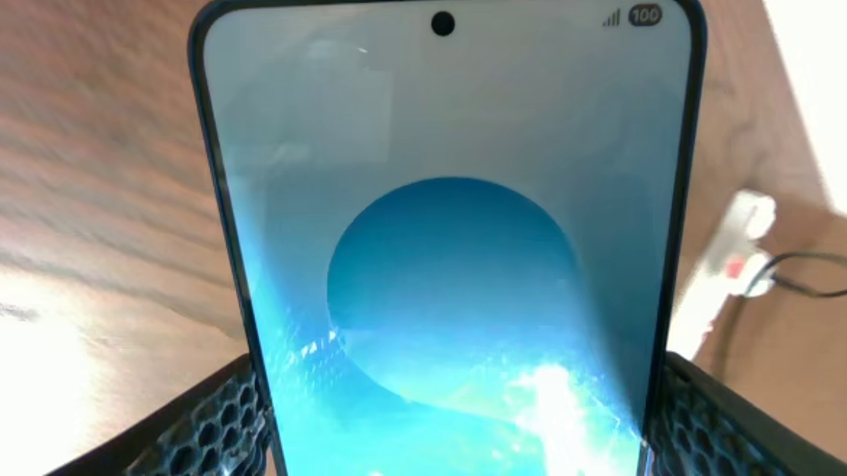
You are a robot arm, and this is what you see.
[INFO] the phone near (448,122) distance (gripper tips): 53 millimetres.
